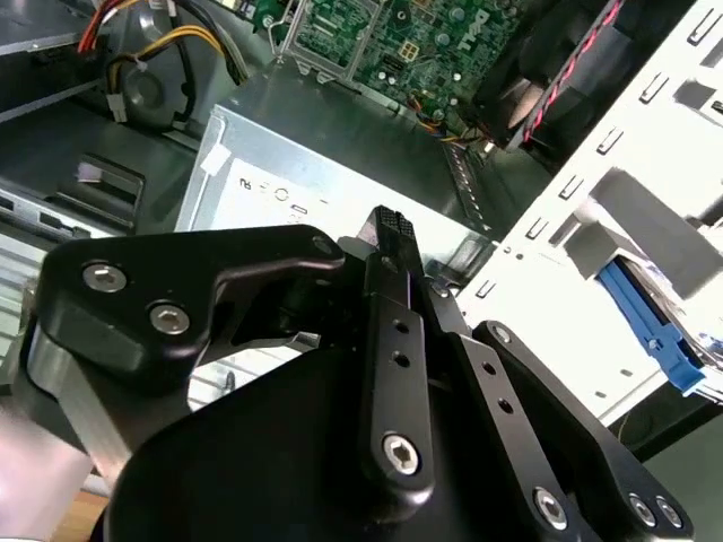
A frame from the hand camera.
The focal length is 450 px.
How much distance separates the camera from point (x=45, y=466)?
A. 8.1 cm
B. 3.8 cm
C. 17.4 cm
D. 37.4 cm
D.
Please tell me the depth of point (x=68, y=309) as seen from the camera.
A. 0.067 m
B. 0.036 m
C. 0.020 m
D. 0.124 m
A.
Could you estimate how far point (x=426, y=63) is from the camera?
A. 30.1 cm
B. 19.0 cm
A.
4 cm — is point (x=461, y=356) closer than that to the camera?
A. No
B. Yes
A.
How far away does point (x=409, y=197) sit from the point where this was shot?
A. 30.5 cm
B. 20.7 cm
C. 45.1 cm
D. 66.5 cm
B.
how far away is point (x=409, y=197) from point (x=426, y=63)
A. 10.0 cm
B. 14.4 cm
B.
